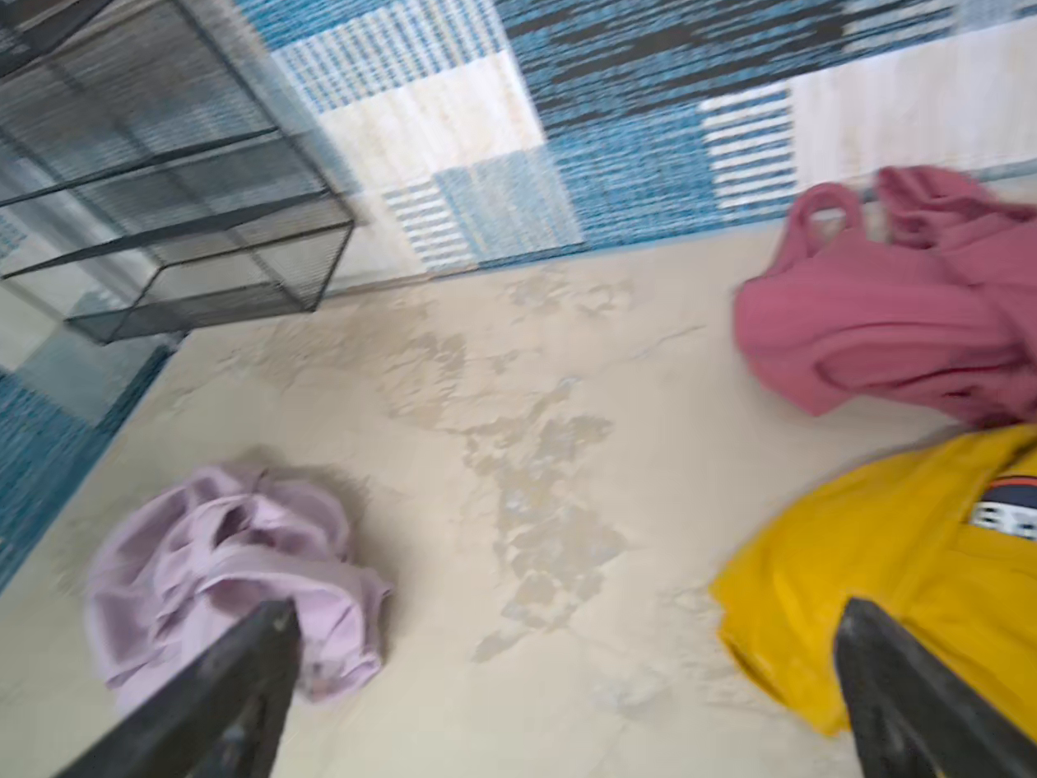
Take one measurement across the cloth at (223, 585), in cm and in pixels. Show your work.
Physical size: about 21.0 cm
Opposite edges: (87, 594), (378, 576)
Size in the image = sqrt((378 - 87)^2 + (594 - 576)^2) = 292 px
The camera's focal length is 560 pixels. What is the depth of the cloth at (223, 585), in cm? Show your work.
Distance = focal length * physical size / size in the image = 560 * 21.0 / 292 = 40.3 cm
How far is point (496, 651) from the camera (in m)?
0.349
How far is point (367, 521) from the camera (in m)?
0.451
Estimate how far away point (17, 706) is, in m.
0.463
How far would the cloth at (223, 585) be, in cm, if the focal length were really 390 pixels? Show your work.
Distance = focal length * physical size / size in the image = 390 * 21.0 / 292 = 28.0 cm
